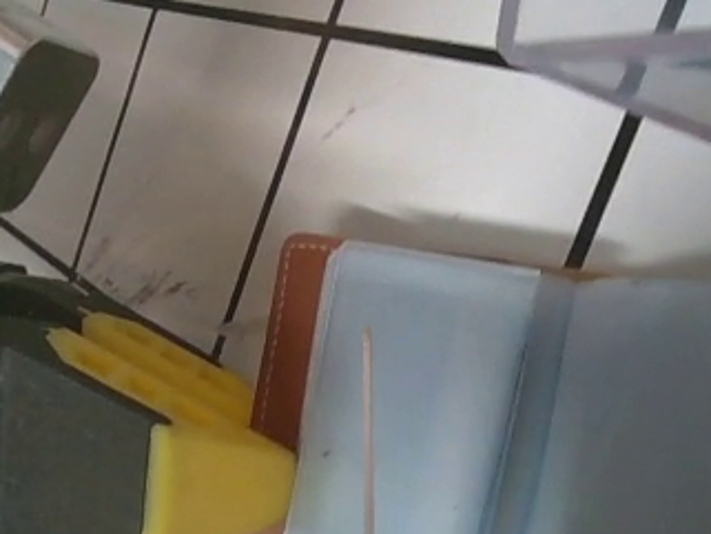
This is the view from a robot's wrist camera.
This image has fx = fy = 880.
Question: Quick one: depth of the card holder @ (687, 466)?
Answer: 12.8 cm

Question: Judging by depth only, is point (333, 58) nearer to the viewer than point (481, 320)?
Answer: no

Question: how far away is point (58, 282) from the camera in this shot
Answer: 22.4 cm

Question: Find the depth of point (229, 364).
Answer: 24.1 cm

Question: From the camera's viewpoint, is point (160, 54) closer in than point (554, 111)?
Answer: no

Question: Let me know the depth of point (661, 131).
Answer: 16.3 cm

